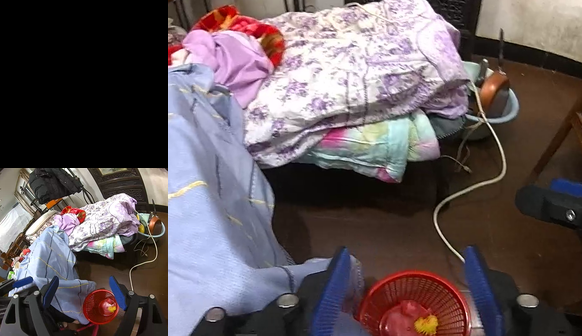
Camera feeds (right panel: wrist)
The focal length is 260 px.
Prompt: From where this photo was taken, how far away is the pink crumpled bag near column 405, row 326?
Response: 52.2 centimetres

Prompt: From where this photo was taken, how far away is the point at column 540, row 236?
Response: 65.8 centimetres

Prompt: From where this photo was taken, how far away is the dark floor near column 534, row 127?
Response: 96.8 centimetres

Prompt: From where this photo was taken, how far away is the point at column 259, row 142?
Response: 50.4 centimetres

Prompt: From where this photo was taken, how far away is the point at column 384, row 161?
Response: 53.0 centimetres

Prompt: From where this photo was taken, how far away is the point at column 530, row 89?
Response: 115.7 centimetres

